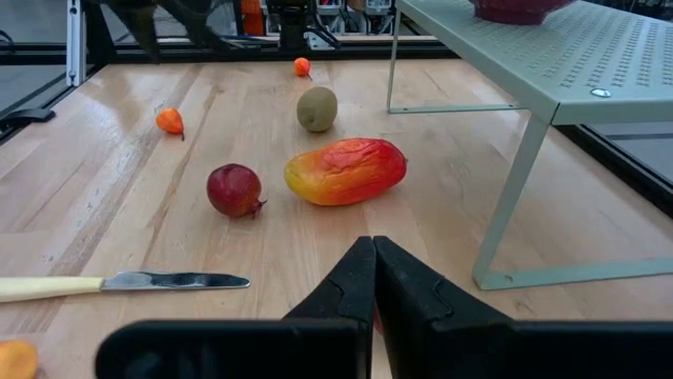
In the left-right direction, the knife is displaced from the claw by 9.6 inches left.
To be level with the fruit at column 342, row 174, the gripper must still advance 8.0 inches.
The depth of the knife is 9.7 inches.
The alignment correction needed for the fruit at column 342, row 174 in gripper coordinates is 0.3 inches left and 1.6 inches down.
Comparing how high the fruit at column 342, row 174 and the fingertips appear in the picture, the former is higher.
